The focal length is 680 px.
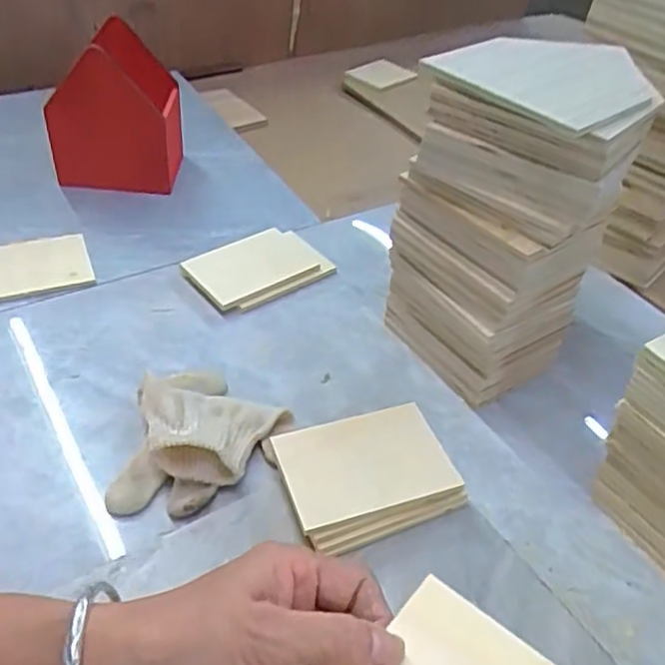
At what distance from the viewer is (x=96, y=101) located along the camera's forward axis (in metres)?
0.652

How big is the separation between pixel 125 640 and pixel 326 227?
1.706 feet

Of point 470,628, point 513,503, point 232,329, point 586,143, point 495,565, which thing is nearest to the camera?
point 470,628

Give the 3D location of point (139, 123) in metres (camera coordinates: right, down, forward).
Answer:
(-0.194, -0.210, 0.678)

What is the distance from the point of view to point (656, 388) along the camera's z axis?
384mm

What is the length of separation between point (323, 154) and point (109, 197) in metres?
0.335

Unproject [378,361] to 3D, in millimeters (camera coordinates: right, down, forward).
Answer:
(39, 25, 572)

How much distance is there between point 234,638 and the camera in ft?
0.807

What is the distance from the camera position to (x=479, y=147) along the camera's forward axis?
42.8 cm

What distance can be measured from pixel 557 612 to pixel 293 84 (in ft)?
2.812

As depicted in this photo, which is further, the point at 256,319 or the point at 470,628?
the point at 256,319

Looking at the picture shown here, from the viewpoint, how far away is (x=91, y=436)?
0.478m

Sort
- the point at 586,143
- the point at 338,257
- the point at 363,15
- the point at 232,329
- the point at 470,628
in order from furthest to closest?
the point at 363,15, the point at 338,257, the point at 232,329, the point at 586,143, the point at 470,628

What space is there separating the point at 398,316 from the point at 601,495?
0.719 feet

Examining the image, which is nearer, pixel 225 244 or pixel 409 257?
pixel 409 257

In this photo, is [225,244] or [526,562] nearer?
[526,562]

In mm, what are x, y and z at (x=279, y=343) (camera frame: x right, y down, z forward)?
(-45, 10, 574)

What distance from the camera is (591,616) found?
0.413 m

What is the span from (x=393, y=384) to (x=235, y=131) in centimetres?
47.5

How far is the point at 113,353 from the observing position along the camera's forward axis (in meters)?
0.546

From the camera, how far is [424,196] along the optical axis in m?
0.474

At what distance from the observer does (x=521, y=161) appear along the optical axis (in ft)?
1.371

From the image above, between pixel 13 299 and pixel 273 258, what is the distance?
23.0cm
